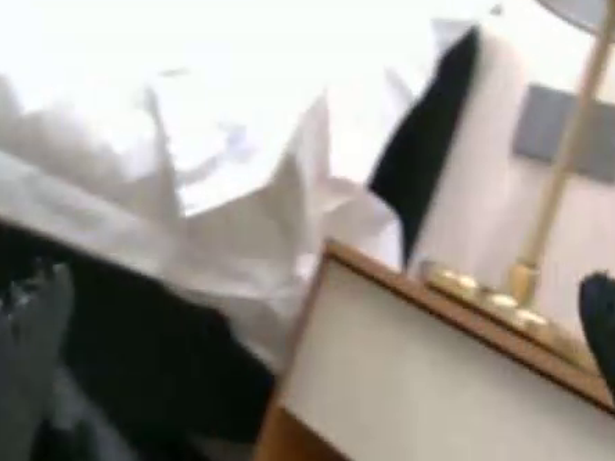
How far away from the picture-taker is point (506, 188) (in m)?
1.16

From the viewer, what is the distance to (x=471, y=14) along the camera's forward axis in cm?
120.4

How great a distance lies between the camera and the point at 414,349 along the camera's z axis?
0.73 m

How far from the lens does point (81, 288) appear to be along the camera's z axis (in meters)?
0.70

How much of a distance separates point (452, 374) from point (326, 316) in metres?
0.17

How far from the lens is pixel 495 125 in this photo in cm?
120.3

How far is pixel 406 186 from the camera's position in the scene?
1.21 metres

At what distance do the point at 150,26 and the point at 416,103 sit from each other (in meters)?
0.65

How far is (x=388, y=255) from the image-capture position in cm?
113.8

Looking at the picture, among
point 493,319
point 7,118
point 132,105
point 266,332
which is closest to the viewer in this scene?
point 7,118

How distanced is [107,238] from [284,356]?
0.32 meters

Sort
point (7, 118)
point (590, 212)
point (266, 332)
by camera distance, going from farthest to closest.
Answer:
point (590, 212)
point (266, 332)
point (7, 118)

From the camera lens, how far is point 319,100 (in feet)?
2.26

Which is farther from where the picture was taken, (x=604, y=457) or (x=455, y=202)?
(x=455, y=202)

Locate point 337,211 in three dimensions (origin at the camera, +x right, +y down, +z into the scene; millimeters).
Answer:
(41, -19, 968)

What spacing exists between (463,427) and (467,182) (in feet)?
1.89

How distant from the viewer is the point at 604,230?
105.8 centimetres

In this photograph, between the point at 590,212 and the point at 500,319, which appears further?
the point at 590,212

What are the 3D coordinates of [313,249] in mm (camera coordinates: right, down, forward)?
(7, 18, 778)

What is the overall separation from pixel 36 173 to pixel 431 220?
0.79 metres

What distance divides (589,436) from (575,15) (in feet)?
1.58

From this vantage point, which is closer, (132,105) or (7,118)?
(7,118)

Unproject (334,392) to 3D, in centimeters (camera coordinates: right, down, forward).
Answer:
(3.1, 14.2, 77.8)
